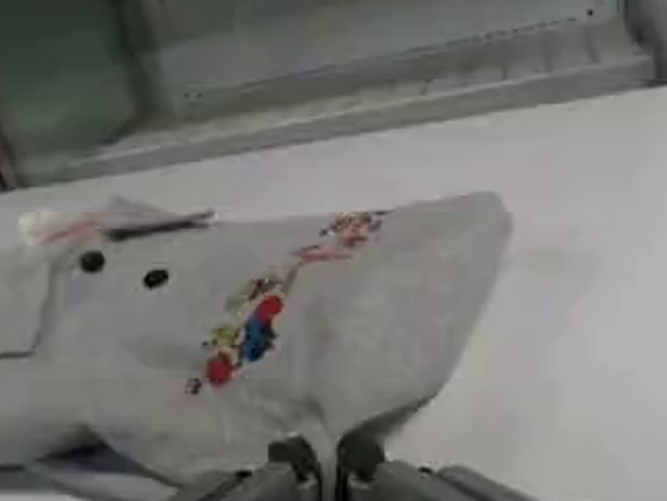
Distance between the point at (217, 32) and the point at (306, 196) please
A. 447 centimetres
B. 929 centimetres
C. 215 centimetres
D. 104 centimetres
D
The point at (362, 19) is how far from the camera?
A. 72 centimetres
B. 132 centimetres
B
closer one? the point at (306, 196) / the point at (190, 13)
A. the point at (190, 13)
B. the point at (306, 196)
B
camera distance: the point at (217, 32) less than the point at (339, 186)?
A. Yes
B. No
B
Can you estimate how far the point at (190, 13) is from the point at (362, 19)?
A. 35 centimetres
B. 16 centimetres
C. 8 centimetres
A
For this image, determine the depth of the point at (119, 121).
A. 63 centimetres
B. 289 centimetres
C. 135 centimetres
C
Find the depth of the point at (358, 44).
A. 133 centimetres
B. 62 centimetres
A
